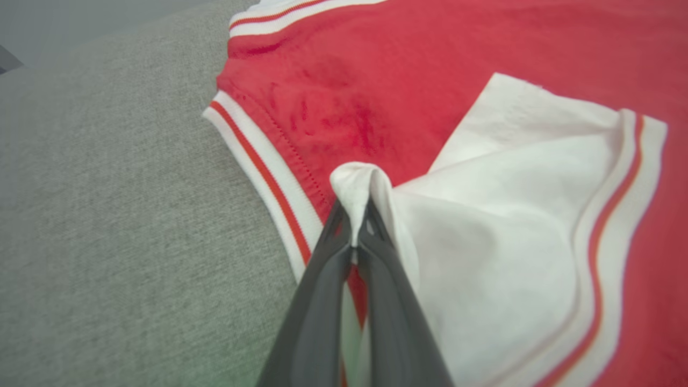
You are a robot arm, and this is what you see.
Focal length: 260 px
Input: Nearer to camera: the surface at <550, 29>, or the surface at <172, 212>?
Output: the surface at <172, 212>
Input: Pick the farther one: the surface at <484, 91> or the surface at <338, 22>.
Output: the surface at <338, 22>
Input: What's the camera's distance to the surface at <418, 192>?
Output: approximately 9.4 centimeters
